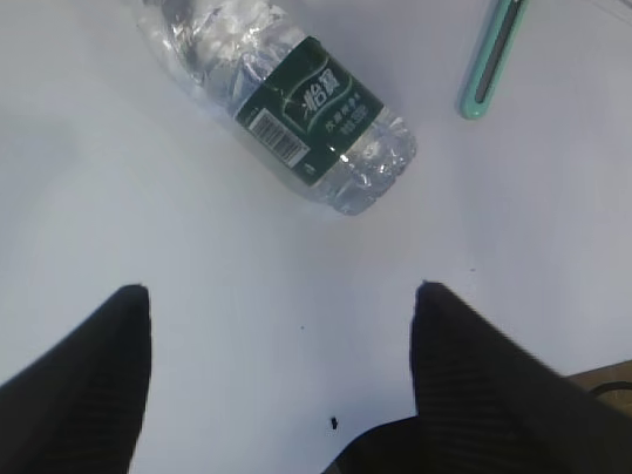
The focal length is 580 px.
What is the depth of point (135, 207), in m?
0.326
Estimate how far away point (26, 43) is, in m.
0.324
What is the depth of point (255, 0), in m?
0.298
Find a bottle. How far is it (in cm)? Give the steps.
Position in the image: (237, 45)
Opposite edges: (224, 110), (298, 27)
Size in the image = sqrt((298 - 224)^2 + (110 - 27)^2) = 111 px
Actual size: about 5.7 cm
Depth = focal length * actual size / size in the image = 580 * 5.7 / 111 = 29.8 cm
